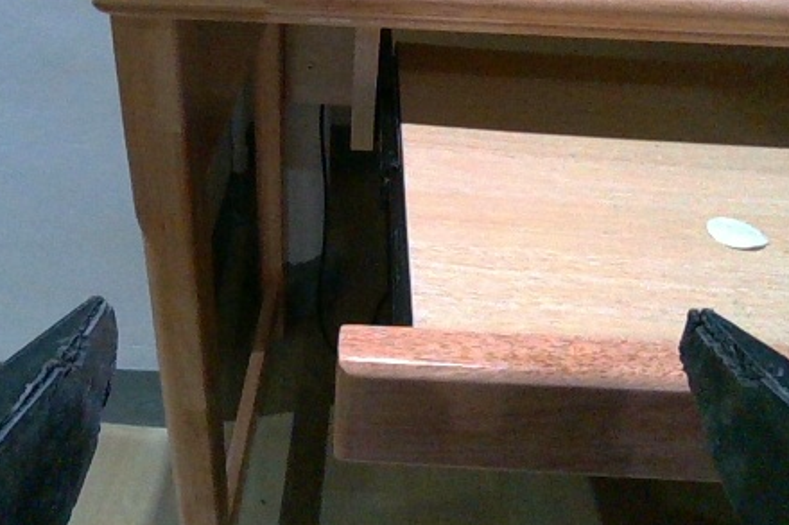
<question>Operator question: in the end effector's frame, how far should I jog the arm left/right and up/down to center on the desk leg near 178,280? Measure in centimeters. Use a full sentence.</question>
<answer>The in-plane displacement from the gripper axis to the desk leg near 178,280 amounts to 11 centimeters to the left and 22 centimeters down.</answer>
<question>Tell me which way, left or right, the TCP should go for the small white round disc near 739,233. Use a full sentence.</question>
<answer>Horizontally, the small white round disc near 739,233 is offset from the gripper to the right.</answer>
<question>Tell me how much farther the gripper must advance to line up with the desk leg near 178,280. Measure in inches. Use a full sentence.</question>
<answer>In the gripper's forward direction, the gap from the tips to the desk leg near 178,280 measures 11 inches.</answer>
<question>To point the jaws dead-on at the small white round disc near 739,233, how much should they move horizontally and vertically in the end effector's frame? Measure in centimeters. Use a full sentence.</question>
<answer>To line the gripper up with the small white round disc near 739,233 in its own frame, it should move 17 centimeters to the right and 11 centimeters down.</answer>
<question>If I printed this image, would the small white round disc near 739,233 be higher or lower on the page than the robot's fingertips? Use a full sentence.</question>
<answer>The small white round disc near 739,233 is higher in the image.</answer>
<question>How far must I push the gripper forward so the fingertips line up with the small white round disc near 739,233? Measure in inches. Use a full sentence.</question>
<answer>Ignoring sideways offset, the small white round disc near 739,233 is ahead of the fingertips along the tool axis by 7 inches.</answer>
